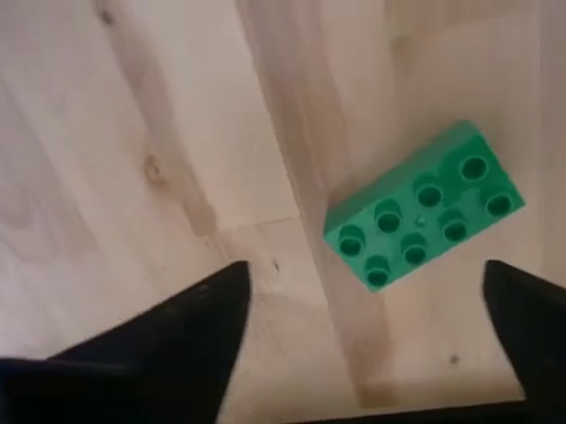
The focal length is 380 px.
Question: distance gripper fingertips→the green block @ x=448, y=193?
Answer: ~2 in

